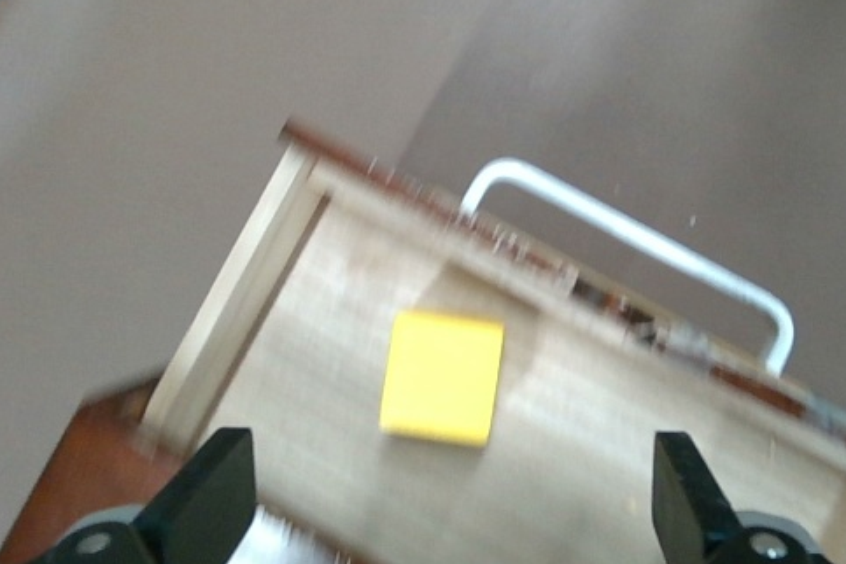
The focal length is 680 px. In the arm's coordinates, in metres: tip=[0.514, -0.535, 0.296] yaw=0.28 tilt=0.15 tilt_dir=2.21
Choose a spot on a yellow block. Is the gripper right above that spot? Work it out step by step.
Yellow block: pixel (442, 373)
Where the gripper would land: (490, 368)
Offset right in the picture ≈ -0.021 m
Offset up in the picture ≈ -0.001 m
Picture right, in the arm's axes = (cos(yaw), sin(yaw)) = (cos(0.28), sin(0.28)) = (0.961, 0.276)
Picture up, in the arm's axes = (-sin(yaw), cos(yaw)) = (-0.276, 0.961)
Move = offset right × picture right + offset up × picture up = -0.021 × (0.961, 0.276) + (-0.001) × (-0.276, 0.961) = (-0.020, -0.007) m
New position = tip + move = (0.514, -0.535) + (-0.020, -0.007) = (0.494, -0.542) m
Length of the move = √((-0.020)² + (-0.007)²) = 0.021 m
Lined up (within 0.02 m)? 0.021 ≥ 0.02, so no
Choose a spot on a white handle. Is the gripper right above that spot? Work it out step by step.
White handle: pixel (608, 221)
Where the gripper would land: (490, 368)
Offset right in the picture ≈ 0.071 m
Offset up in the picture ≈ 0.070 m
Picture right, in the arm's axes = (cos(yaw), sin(yaw)) = (cos(0.28), sin(0.28)) = (0.961, 0.276)
Picture up, in the arm's axes = (-sin(yaw), cos(yaw)) = (-0.276, 0.961)
Move = offset right × picture right + offset up × picture up = 0.071 × (0.961, 0.276) + 0.070 × (-0.276, 0.961) = (0.049, 0.087) m
New position = tip + move = (0.514, -0.535) + (0.049, 0.087) = (0.563, -0.448) m
Length of the move = √(0.049² + 0.087²) = 0.100 m
Lined up (within 0.02 m)? 0.100 ≥ 0.02, so no
